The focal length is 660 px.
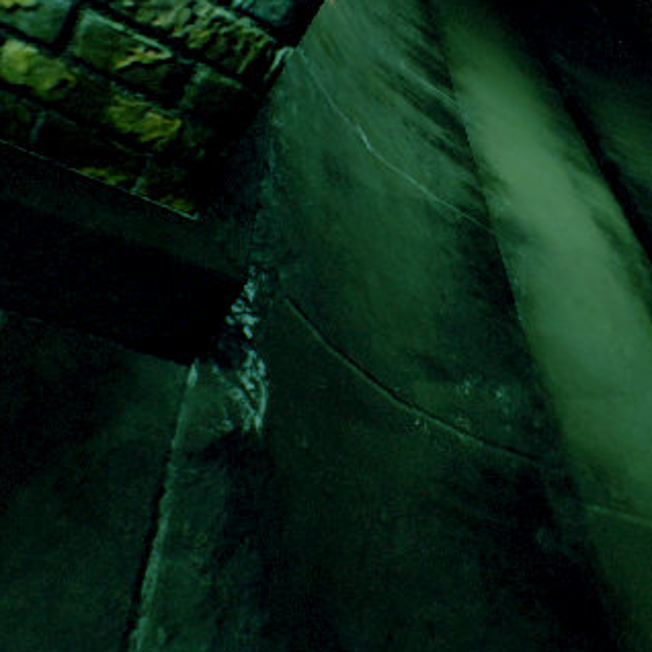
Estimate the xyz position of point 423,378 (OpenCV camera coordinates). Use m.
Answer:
(0.31, 0.15, 2.02)

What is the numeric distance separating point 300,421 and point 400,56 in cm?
299

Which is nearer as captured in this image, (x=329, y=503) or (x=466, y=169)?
(x=329, y=503)

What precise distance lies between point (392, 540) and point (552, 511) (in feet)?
2.33

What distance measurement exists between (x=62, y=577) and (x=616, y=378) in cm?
263

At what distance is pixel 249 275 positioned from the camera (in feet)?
4.85

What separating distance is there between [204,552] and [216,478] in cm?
12

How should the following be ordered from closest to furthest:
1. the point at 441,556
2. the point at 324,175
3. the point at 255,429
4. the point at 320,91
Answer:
the point at 255,429, the point at 441,556, the point at 324,175, the point at 320,91

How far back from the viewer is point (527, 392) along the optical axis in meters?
2.34

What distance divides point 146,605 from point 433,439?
104 centimetres

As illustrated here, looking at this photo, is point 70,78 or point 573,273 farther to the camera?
point 573,273

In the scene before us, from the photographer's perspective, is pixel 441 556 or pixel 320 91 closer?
pixel 441 556

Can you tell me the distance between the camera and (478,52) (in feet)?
17.4

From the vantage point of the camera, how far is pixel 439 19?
5.32 m

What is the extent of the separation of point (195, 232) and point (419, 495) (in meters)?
0.95

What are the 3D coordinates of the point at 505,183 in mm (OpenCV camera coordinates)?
(1088, -866, 3766)

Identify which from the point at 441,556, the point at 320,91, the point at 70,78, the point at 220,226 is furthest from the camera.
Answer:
the point at 320,91

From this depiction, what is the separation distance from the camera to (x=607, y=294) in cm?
352

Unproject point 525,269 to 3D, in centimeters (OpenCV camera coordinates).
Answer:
(102, -29, 320)

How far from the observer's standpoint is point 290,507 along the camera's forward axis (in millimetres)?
1302

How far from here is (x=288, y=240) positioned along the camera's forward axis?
1.70 m

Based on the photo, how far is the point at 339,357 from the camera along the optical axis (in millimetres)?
1722

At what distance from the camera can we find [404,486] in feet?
5.60
